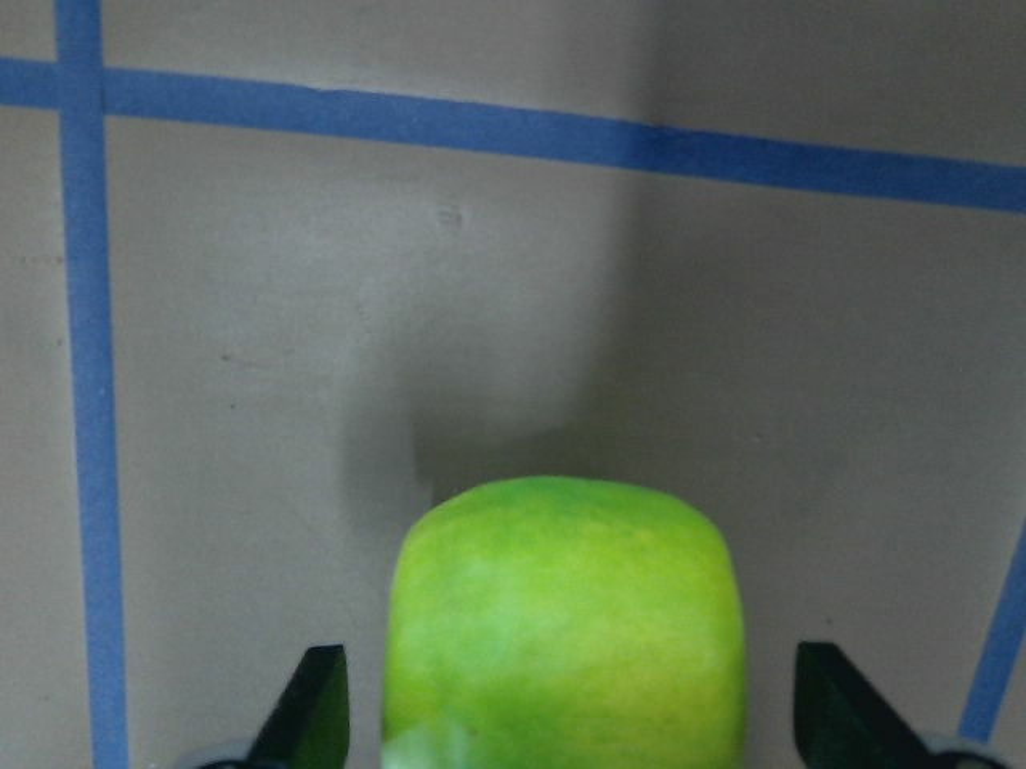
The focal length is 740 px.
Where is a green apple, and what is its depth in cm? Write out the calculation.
Pixel: (569, 617)
Edges: (388, 623), (743, 623)
Size in pixels = 743 - 388 = 355 px
Physical size ≈ 6.5 cm
Depth = focal length * physical size / size in pixels = 740 * 6.5 / 355 = 13.5 cm
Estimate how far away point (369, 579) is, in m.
0.192
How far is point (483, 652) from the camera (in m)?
0.124
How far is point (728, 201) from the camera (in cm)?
16.6
